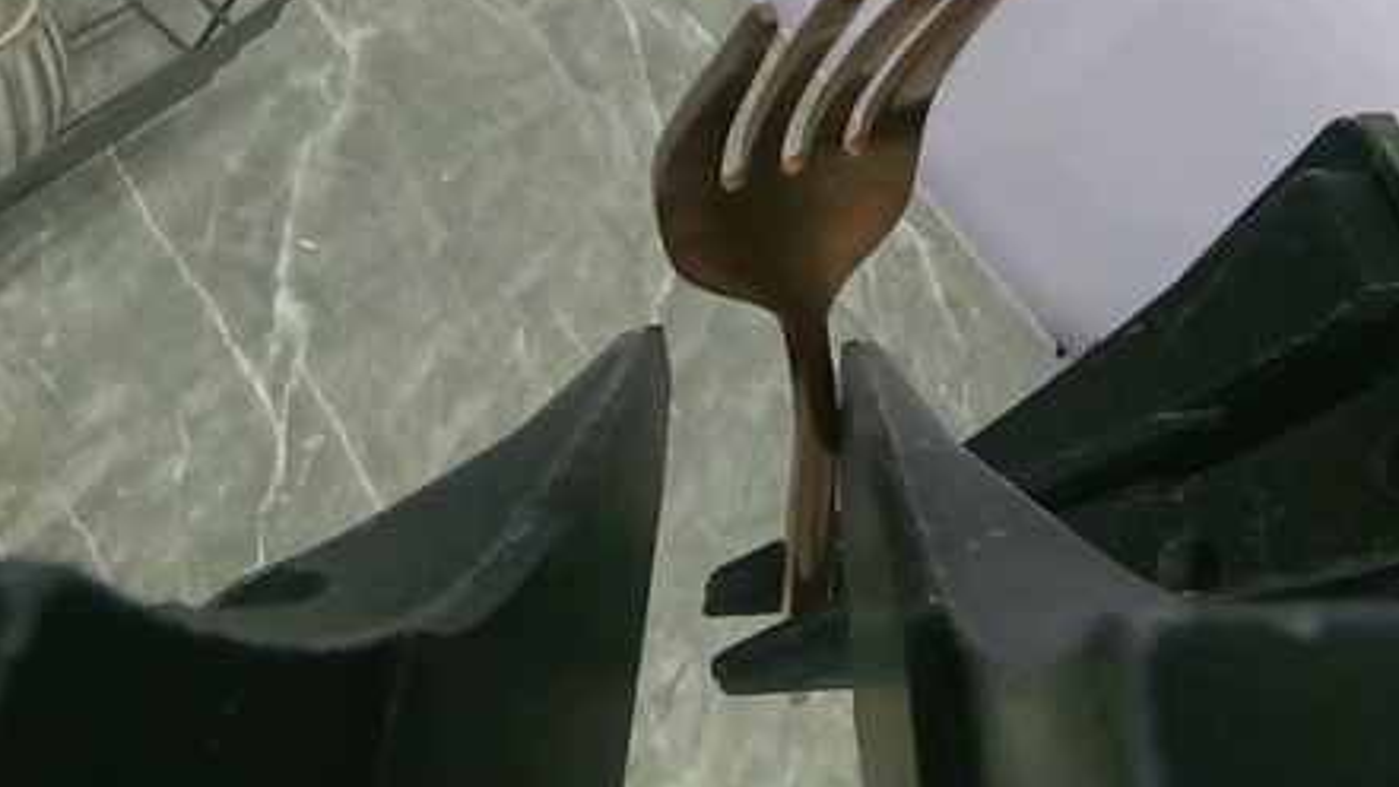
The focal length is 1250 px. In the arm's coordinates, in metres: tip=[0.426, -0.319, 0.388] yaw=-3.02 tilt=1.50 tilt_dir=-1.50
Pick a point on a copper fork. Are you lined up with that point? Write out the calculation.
Copper fork: at (772, 230)
Spot straight below the gripper: (65, 781)
Error right in the image ≈ -0.015 m (measured parallel to the ground, though from here the point appears right of the landing spot)
Error up in the image ≈ 0.000 m
Image right, in the arm's axes = (cos(yaw), sin(yaw)) = (cos(-3.02), sin(-3.02)) = (-0.993, -0.121)
Image up, in the arm's axes = (-sin(yaw), cos(yaw)) = (0.121, -0.993)
Move = error right × image right + error up × image up = -0.015 × (-0.993, -0.121) + 0.000 × (0.121, -0.993) = (0.015, 0.002) m
Target = tip + move = (0.426, -0.319) + (0.015, 0.002) = (0.441, -0.317) m
Distance to move = √(0.015² + 0.002²) = 0.015 m
Lined up (within 0.02 m)? 0.015 < 0.02, so yes
